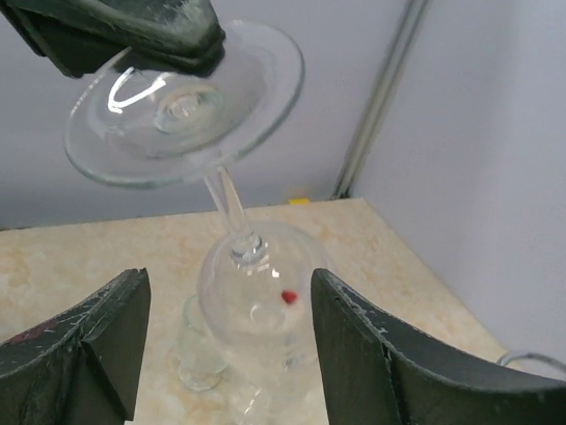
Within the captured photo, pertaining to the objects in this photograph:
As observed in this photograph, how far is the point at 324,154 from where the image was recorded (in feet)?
3.10

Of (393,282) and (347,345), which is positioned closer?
(347,345)

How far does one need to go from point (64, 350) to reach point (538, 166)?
71.9cm

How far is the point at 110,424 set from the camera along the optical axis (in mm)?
101

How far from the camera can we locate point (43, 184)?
69.6cm

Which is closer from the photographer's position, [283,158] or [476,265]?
[476,265]

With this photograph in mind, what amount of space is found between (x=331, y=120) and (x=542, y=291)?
0.46 metres

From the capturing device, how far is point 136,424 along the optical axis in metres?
0.48

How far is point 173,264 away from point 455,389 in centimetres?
65.9

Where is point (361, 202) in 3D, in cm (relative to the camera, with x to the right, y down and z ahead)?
(16.5, -2.2, 97.8)

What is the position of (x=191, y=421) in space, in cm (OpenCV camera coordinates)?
(-10.4, 23.7, 49.7)

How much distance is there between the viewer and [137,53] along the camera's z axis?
0.14 meters

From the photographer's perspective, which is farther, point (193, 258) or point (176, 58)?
point (193, 258)

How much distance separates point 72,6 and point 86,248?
589 millimetres

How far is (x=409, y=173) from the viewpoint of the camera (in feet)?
2.86

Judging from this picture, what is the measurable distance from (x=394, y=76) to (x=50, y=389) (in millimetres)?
882

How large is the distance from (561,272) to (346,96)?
460 mm

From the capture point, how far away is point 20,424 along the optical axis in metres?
0.06

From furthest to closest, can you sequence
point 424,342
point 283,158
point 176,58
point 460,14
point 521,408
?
point 283,158 > point 460,14 > point 176,58 > point 424,342 > point 521,408

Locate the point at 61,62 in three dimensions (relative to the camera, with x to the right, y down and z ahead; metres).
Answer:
(-0.089, -0.060, 0.173)

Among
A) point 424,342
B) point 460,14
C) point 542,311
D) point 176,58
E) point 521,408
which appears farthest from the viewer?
point 460,14

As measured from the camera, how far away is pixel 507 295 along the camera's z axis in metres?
0.72

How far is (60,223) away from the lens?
756mm
